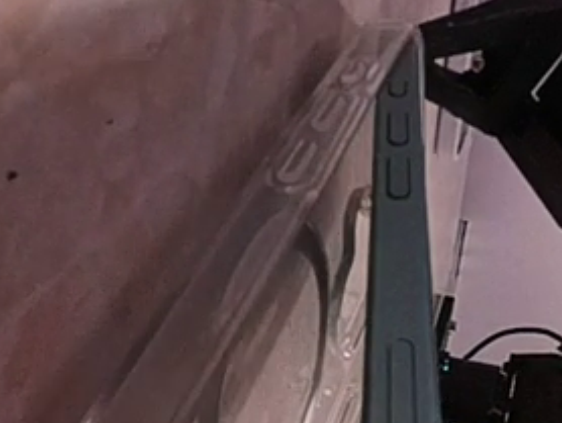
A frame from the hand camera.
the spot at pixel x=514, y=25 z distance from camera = 21.2 centimeters
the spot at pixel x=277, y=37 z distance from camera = 12.5 centimeters
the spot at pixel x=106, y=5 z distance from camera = 7.4 centimeters
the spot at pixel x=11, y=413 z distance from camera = 7.3 centimeters
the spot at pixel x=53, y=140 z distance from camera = 7.2 centimeters
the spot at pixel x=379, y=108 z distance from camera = 11.9 centimeters
